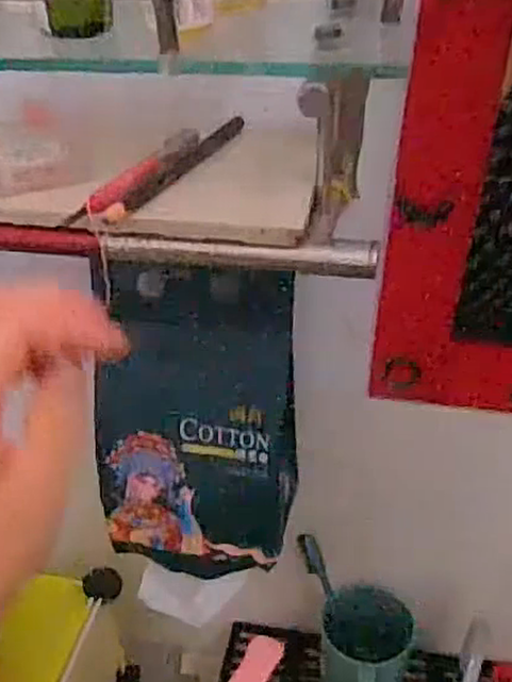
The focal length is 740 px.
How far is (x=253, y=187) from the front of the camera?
1.342 ft

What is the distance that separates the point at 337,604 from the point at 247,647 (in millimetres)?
137

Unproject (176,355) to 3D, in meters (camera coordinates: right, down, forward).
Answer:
(-0.054, 0.011, 0.499)

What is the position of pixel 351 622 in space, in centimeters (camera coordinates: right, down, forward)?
(8.5, 24.7, 62.2)

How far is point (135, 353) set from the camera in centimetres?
50.2

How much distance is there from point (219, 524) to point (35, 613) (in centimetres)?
21.9

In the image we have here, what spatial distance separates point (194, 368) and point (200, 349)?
14 mm

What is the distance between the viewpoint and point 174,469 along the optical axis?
0.52m

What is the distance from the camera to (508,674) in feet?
2.21

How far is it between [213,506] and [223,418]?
69mm

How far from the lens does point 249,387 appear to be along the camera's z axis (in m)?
0.50

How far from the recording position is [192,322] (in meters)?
0.49

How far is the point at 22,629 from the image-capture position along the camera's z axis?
1.990 ft

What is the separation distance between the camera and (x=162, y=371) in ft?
1.65

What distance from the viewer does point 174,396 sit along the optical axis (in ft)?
1.66

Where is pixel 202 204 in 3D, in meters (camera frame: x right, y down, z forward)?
(-0.028, -0.068, 0.395)
